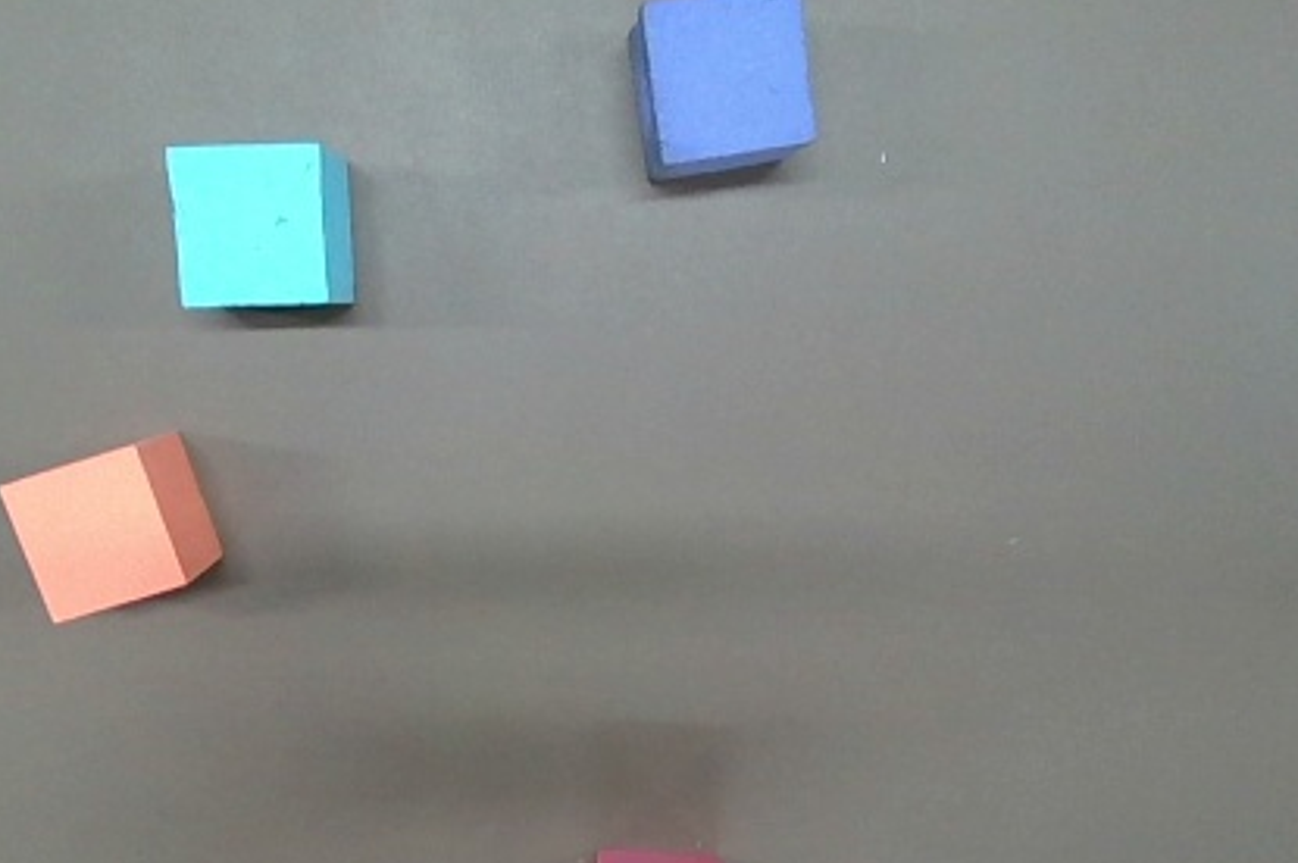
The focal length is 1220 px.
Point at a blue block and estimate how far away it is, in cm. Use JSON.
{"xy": [717, 54], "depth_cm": 44.3}
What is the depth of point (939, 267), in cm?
52.2
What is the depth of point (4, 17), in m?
0.495
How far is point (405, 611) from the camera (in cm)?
55.9
